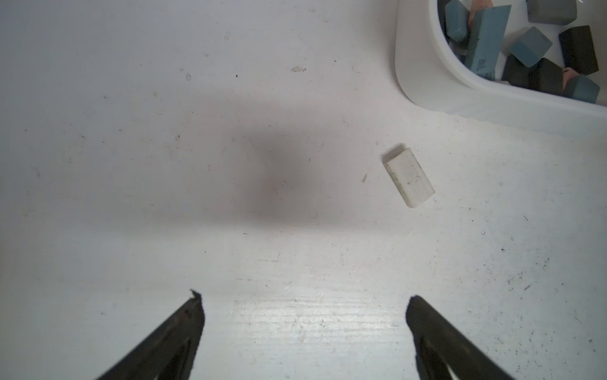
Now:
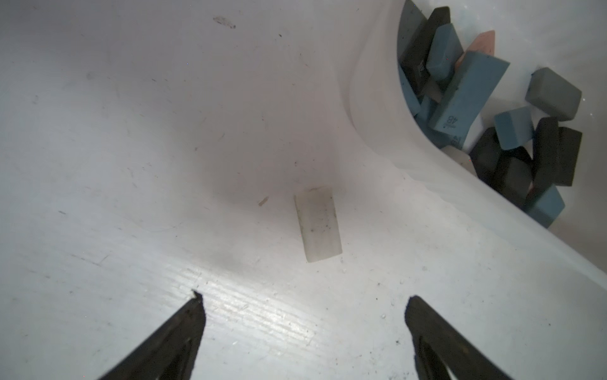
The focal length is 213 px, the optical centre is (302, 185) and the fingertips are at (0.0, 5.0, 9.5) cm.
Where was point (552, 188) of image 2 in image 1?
[582, 78]
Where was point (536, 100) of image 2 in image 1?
[539, 19]
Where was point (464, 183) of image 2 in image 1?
[512, 93]
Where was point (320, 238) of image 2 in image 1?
[416, 187]
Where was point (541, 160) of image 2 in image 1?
[564, 60]
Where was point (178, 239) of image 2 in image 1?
[319, 225]
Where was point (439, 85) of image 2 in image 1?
[461, 43]
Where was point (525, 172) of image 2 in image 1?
[555, 74]
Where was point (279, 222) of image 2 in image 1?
[380, 188]
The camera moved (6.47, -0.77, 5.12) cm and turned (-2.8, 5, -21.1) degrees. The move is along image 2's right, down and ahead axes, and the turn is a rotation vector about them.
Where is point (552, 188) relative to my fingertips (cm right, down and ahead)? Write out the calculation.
Match in image 1: (582, 78)
Lens distortion: small, but non-square pixels can throw off triangulation
Estimated depth ≈ 16.4 cm
Right of the camera = (x − centre x) × depth ÷ focal length = (552 − 302) × 16.4 ÷ 213 = 19.2 cm
Down from the camera = (y − centre y) × depth ÷ focal length = (188 − 185) × 16.4 ÷ 213 = 0.2 cm
Offset = (right, down, depth) − fingertips = (19.2, 0.2, 16.4) − (0.0, 5.0, 9.5) = (19.2, -4.8, 6.9) cm
If I closed now, would that point be between the fingertips? no
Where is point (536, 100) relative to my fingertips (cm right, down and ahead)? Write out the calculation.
Match in image 1: (539, 19)
Lens distortion: small, but non-square pixels can throw off triangulation
Estimated depth ≈ 17.2 cm
Right of the camera ≈ 19.0 cm
Down from the camera ≈ -6.4 cm
Offset = (right, down, depth) − fingertips = (19.0, -6.4, 17.2) − (0.0, 5.0, 9.5) = (19.0, -11.4, 7.7) cm
If I closed now, would that point be between the fingertips? no
